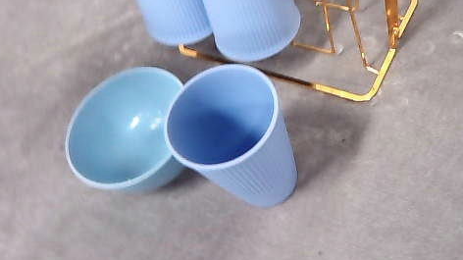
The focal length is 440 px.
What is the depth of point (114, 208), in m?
0.422
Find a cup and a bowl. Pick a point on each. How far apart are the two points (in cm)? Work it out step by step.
Cup: at (225, 125), depth ≈ 35.1 cm
Bowl: at (118, 151), depth ≈ 42.7 cm
Gap across the image ≈ 11.5 cm
Depth gap = 42.7 - 35.1 = 7.6 cm
Straight-line distance = sqrt(gap across the image^2 + depth gap^2) = sqrt(11.5^2 + 7.6^2) = 13.8 cm
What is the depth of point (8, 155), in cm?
48.7
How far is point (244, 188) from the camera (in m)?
0.324
